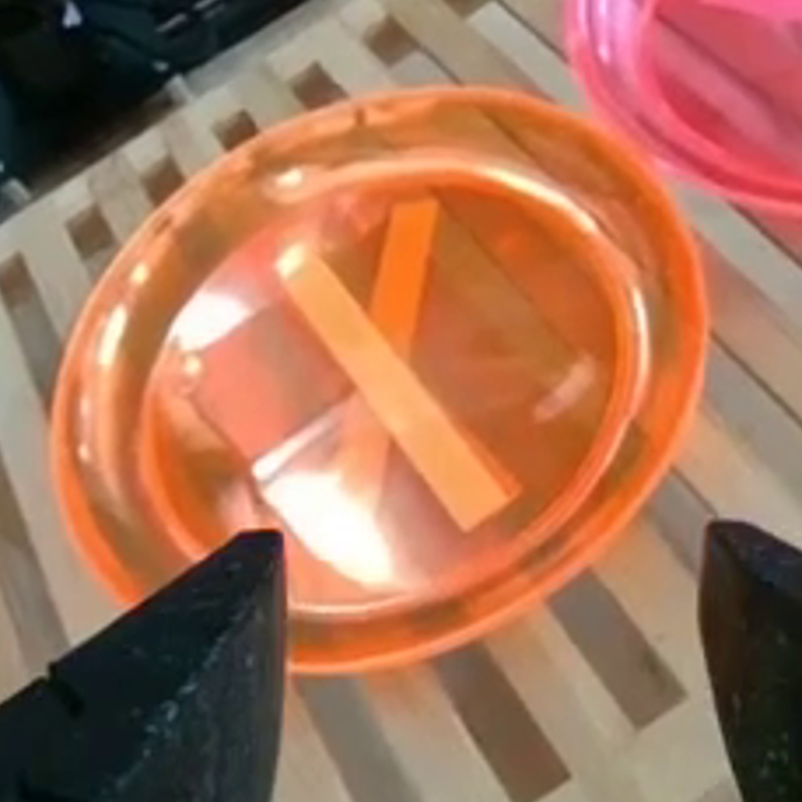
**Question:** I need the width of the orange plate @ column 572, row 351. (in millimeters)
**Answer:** It measures about 138 millimeters.

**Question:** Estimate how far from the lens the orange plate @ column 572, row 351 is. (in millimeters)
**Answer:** The orange plate @ column 572, row 351 sits about 262 millimeters away.

